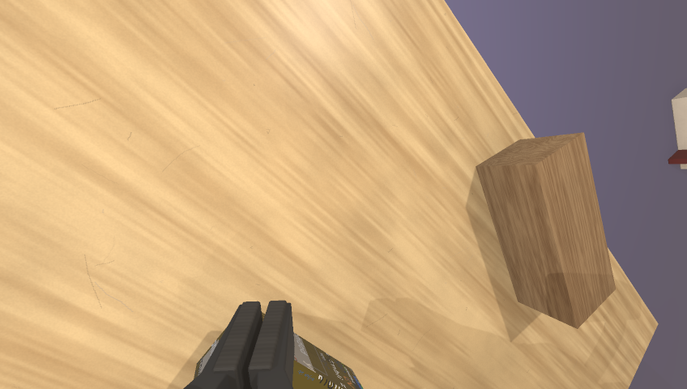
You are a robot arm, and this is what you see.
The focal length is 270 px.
Compute the lateral displacement of the block near <550, 225> from the center of the fingertips. Measure in inches. No need to be exact. Say it as you would aloud.
right: six inches

Operator check: the point at <407, 346> left or right of TCP?
right

hand lined up w/ the point at <339, 92> to within 2 inches?
no

how far sideways is the point at <474, 156> from the tool tip
Measure in inches. No need to be exact. Say it as you would aloud.
right: five inches

What's the approach distance from the fingertips to the block near <550, 225> in inches? No need to be exact. Say it as you would aloud.
two inches

How far in front of the end effector tip, along its axis, is the point at <474, 156> in inches? No need to be exact. Say it as you would aloud.
four inches

How far is the point at <339, 92> in front of your fingers, counting only the direction they point in inches? No need to be exact. Say it as you would aloud.
three inches

